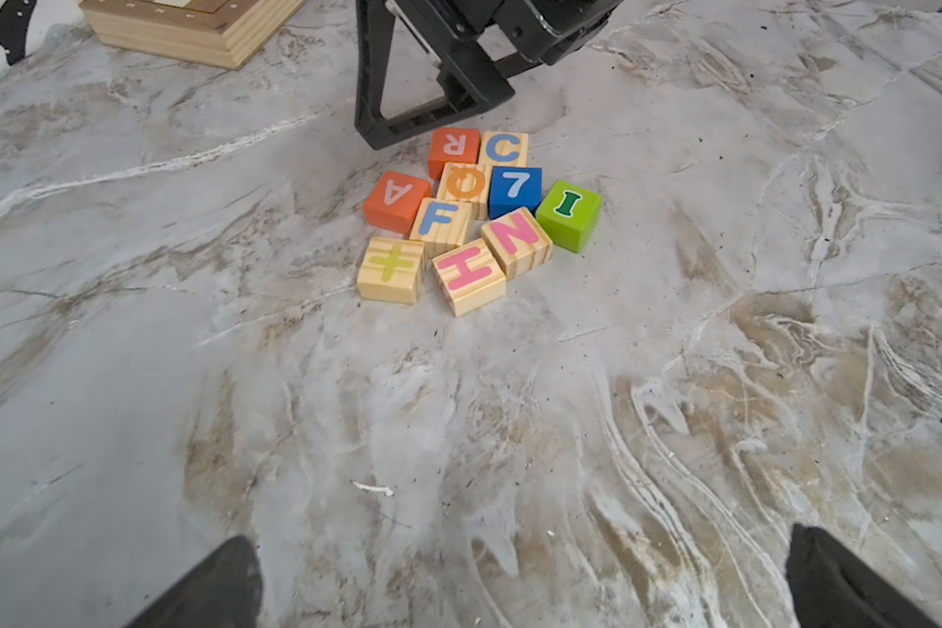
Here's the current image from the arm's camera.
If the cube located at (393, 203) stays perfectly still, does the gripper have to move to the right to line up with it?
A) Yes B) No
B)
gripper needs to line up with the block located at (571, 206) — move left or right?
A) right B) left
A)
